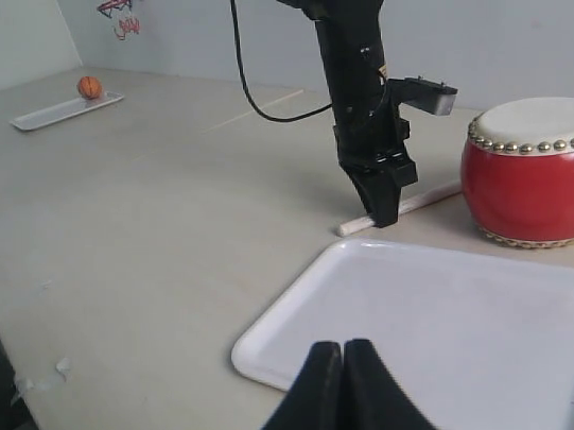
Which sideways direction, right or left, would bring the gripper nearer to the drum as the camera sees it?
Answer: right
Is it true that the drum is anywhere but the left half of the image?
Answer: yes
